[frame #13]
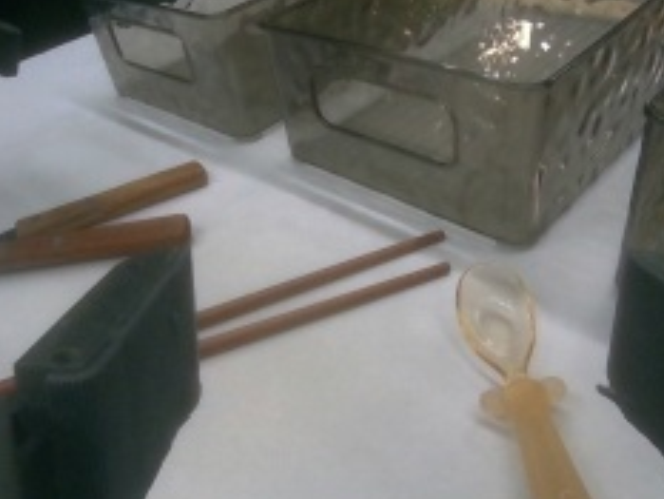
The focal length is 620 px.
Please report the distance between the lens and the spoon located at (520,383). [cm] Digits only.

20.3

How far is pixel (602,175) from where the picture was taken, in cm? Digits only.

29.5

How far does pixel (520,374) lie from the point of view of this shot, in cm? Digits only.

20.8

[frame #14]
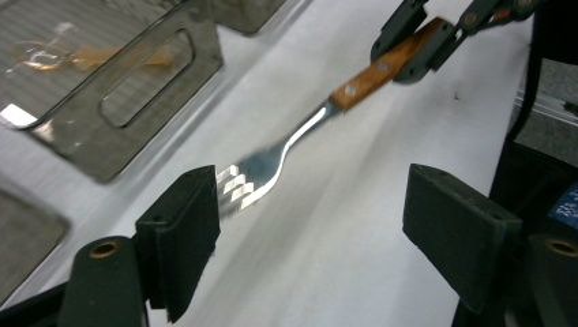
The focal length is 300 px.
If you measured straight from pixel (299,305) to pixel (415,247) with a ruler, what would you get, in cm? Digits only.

8.6

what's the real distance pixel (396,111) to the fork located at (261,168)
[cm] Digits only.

14.6

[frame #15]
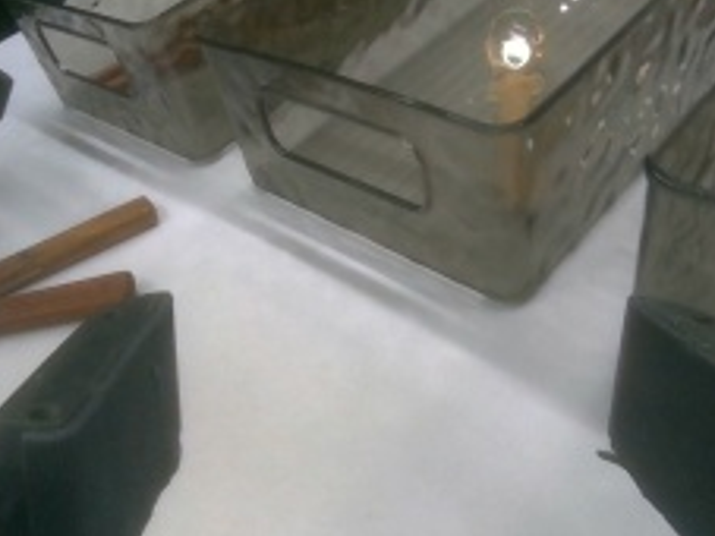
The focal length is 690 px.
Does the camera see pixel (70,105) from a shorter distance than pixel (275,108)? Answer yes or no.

No.

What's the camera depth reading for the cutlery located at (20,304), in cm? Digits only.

28.0

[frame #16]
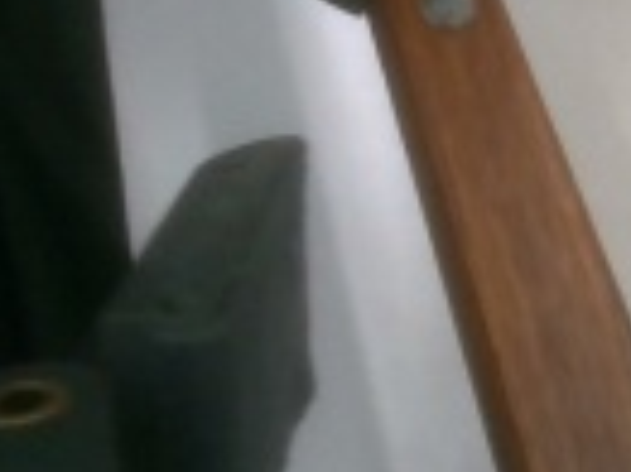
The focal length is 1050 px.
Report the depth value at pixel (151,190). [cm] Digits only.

17.4

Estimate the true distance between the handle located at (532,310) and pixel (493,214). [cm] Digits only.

1.1

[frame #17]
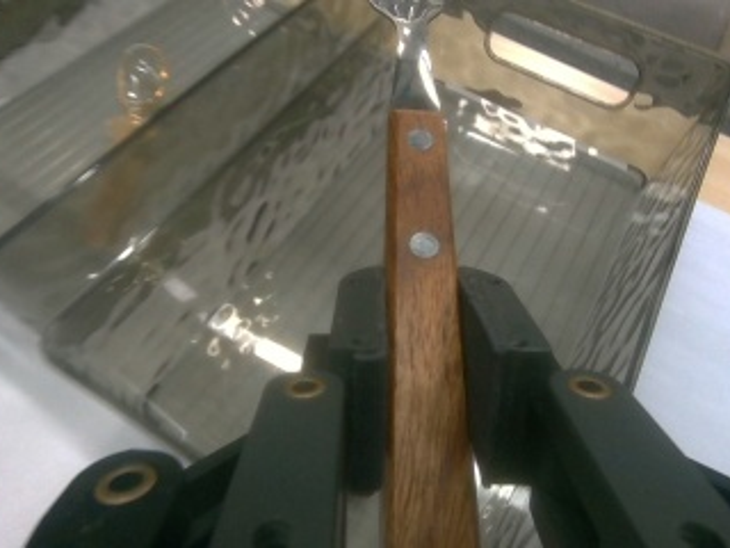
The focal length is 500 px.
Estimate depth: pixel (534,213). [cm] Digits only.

27.0

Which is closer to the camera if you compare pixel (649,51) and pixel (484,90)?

pixel (649,51)

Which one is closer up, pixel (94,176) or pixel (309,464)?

pixel (309,464)

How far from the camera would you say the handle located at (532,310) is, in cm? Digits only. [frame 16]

9.9

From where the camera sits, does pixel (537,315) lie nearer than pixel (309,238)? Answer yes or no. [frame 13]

Yes.

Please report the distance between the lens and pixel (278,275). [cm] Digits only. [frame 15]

27.9

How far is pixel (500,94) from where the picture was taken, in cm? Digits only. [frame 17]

30.3

